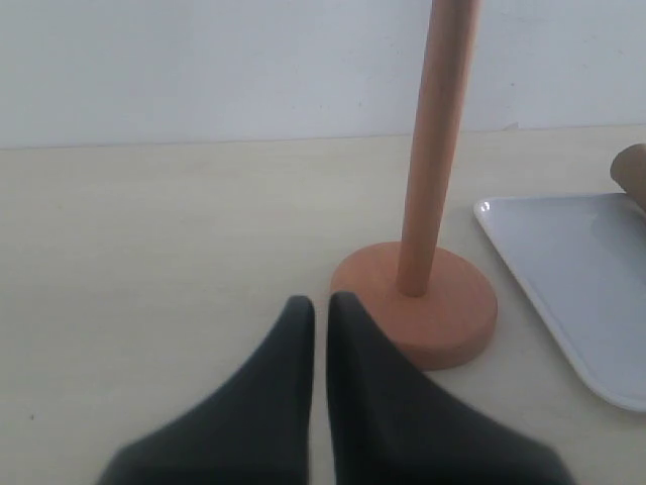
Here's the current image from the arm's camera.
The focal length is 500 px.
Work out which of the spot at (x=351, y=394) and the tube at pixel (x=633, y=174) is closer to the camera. The spot at (x=351, y=394)
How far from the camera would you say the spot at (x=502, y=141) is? 26.8 inches
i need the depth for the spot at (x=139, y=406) 12.6 inches
